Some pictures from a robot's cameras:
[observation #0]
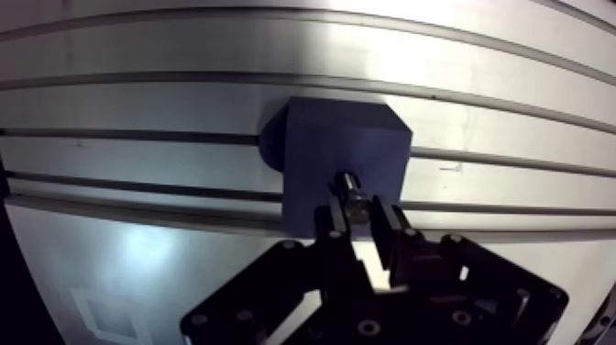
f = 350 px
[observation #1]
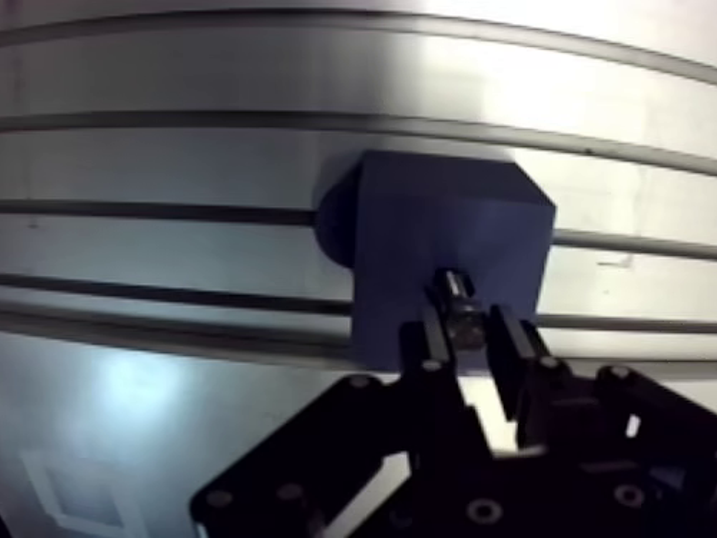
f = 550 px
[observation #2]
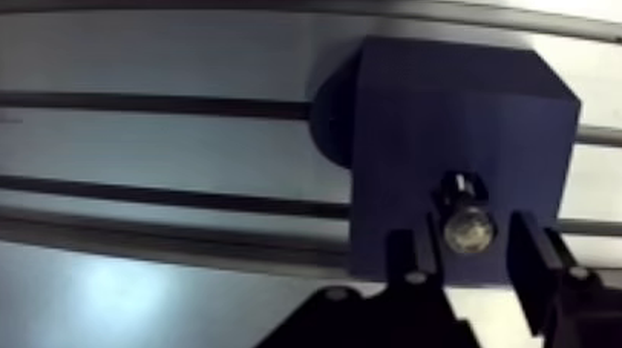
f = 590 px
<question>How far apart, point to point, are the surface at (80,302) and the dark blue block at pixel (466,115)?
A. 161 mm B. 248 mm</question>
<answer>B</answer>
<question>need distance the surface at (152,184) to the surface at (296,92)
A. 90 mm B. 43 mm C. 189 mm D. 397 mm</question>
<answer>A</answer>
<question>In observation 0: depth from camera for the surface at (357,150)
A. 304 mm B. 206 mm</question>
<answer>B</answer>
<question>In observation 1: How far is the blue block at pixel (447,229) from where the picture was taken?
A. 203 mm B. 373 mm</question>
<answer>A</answer>
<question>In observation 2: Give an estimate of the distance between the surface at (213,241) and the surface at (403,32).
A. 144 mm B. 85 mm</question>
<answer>A</answer>
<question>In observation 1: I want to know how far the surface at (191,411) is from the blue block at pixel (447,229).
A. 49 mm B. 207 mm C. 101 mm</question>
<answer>B</answer>
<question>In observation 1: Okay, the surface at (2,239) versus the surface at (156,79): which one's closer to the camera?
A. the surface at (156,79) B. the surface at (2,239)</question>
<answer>A</answer>
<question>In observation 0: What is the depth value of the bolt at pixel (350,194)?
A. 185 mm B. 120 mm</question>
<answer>A</answer>
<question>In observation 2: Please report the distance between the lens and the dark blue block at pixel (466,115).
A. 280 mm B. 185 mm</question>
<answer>B</answer>
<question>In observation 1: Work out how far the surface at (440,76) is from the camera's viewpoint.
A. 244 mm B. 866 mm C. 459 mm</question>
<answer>A</answer>
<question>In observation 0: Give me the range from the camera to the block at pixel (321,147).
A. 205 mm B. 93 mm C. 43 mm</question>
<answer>A</answer>
